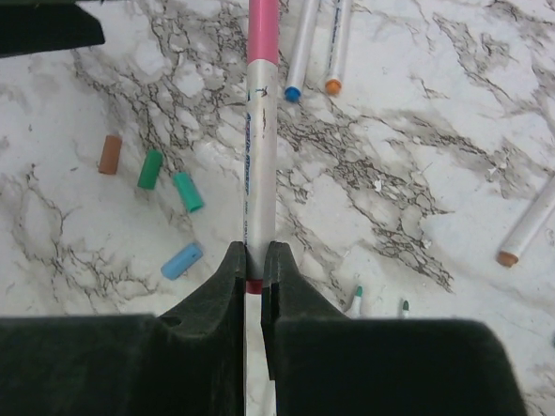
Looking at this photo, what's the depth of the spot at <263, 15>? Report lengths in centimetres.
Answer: 14.6 centimetres
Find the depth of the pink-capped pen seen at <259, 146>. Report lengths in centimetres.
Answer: 14.4 centimetres
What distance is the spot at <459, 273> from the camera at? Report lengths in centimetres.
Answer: 26.5 centimetres
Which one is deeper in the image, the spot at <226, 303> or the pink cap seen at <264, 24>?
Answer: The pink cap seen at <264, 24>
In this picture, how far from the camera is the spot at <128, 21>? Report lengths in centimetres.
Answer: 31.6 centimetres
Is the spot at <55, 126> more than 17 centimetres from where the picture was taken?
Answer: Yes
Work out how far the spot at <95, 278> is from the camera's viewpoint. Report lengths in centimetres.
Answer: 28.2 centimetres
